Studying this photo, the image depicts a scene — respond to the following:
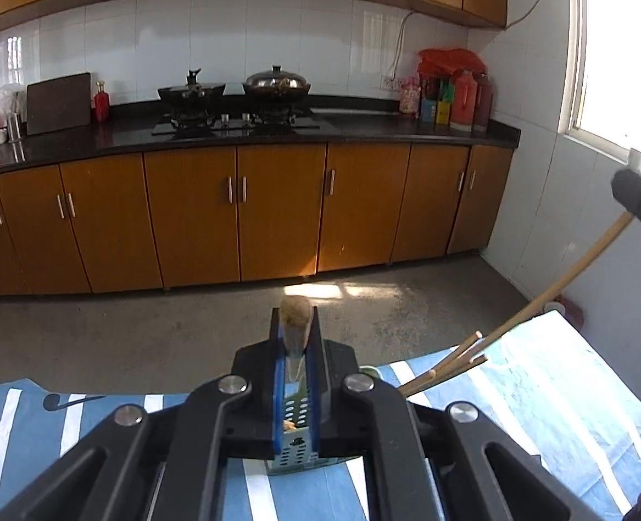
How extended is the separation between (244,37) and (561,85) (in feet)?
5.590

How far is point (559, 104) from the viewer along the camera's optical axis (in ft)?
4.236

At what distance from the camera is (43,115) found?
48.25 inches

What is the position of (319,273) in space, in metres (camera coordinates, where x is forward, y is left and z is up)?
(1.826, 0.006, -0.070)

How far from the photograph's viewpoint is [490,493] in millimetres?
47

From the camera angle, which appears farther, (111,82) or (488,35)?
(488,35)

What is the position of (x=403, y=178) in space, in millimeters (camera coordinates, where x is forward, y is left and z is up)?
(1563, -407, 390)

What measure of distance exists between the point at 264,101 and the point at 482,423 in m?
1.556

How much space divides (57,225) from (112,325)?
0.524m

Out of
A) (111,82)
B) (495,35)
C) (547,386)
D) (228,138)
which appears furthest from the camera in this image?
(495,35)

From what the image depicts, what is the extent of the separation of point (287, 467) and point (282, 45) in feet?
6.055

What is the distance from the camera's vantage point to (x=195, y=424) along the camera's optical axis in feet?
0.207

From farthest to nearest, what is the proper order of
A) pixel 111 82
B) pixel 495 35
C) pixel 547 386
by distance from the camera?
1. pixel 495 35
2. pixel 111 82
3. pixel 547 386

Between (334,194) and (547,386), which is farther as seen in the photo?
(334,194)

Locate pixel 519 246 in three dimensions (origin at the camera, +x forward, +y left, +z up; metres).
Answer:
(1.766, -1.195, 0.063)

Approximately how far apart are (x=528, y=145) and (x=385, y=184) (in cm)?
92.9

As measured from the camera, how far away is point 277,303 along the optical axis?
1.605 meters

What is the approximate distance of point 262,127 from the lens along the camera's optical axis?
1.334 meters

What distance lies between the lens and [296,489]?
356 millimetres

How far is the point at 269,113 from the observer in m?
1.452

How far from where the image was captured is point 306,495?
0.350 m

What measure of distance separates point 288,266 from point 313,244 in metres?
0.167

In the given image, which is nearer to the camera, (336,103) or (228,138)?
(228,138)
